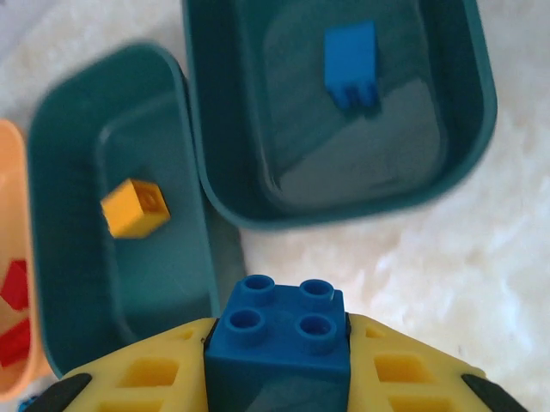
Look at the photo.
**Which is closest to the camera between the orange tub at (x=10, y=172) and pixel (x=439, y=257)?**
pixel (x=439, y=257)

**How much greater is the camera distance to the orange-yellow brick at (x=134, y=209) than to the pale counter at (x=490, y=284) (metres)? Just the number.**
0.07

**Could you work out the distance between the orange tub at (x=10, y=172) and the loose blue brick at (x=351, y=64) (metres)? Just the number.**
0.39

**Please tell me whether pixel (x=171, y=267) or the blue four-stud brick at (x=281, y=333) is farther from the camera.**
pixel (x=171, y=267)

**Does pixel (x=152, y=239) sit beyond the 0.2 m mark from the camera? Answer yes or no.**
Yes.

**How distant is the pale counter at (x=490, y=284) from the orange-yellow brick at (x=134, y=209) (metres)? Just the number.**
0.26

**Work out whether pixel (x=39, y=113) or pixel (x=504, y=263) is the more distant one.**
pixel (x=39, y=113)

